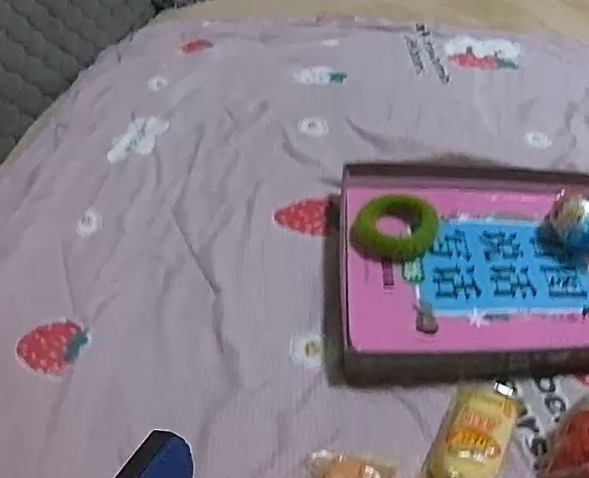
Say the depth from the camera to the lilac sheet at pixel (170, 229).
48.6 cm.

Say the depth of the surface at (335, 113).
62.7 cm.

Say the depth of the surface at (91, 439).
32.1 cm.

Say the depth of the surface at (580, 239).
41.5 cm.

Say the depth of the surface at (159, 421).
33.3 cm.

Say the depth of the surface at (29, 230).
48.7 cm.

